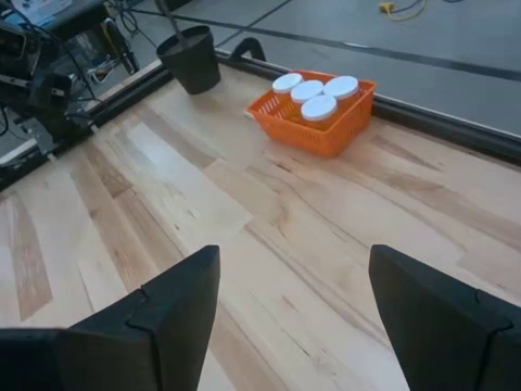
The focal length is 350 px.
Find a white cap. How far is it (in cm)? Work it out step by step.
Pixel: (309, 88)
Edges: (291, 98), (321, 83)
Apparent size = √((321 − 291)² + (98 − 83)²) = 34 px
Actual size ≈ 4.6 cm
Distance from the camera = focal length × actual size ÷ apparent size = 350 × 4.6 ÷ 34 = 47.4 cm
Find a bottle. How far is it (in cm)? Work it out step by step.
Pixel: (319, 109)
Edges: (301, 112), (335, 112)
Apparent size = 335 − 301 = 34 px
Actual size ≈ 4.3 cm
Distance from the camera = focal length × actual size ÷ apparent size = 350 × 4.3 ÷ 34 = 44.3 cm
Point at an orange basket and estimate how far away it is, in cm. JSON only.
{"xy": [323, 142], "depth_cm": 44.1}
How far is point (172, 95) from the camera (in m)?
0.773
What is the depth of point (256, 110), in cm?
52.5
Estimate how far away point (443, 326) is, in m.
0.069
